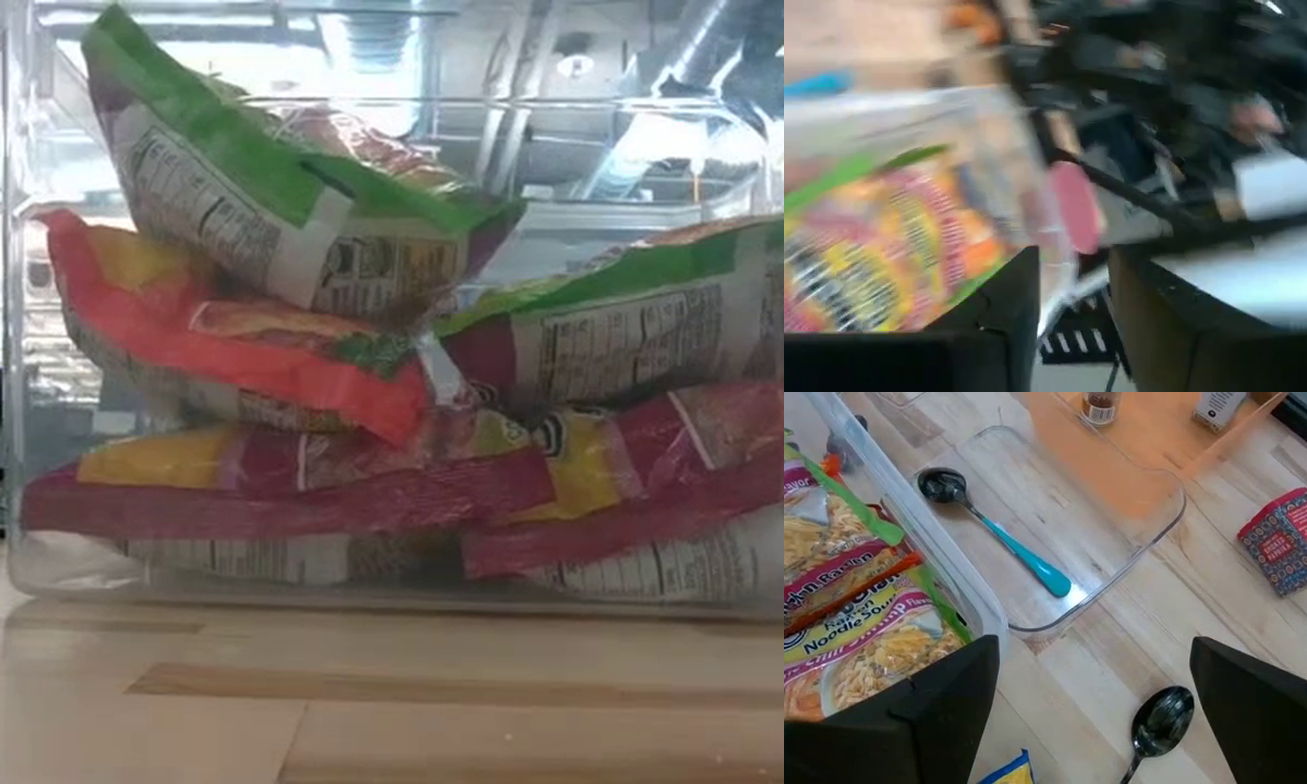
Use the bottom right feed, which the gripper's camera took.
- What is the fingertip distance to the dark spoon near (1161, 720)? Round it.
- 21 cm
